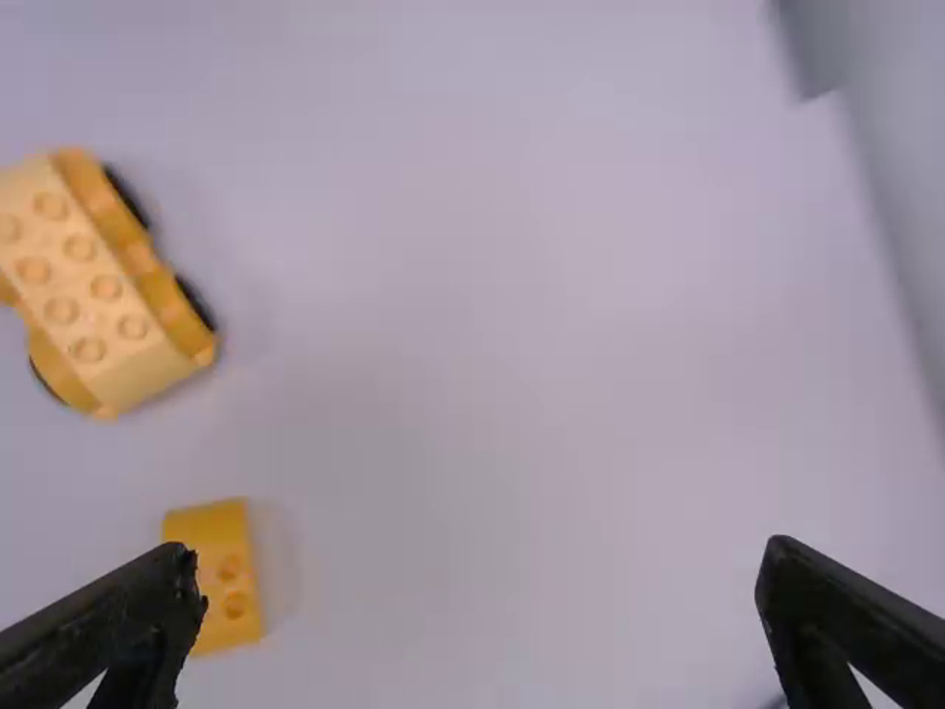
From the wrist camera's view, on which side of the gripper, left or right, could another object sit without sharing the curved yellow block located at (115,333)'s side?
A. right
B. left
A
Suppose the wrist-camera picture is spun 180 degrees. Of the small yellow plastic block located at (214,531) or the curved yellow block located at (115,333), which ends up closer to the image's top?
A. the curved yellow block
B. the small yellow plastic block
B
